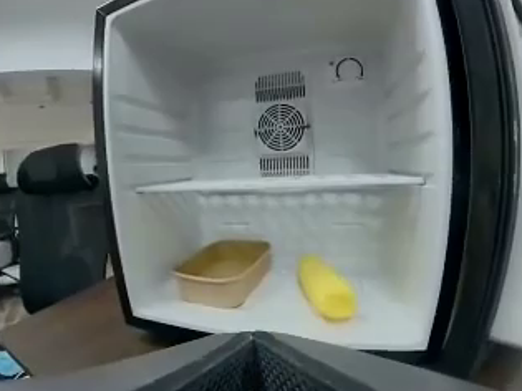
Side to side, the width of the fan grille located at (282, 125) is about 8.3 centimetres.
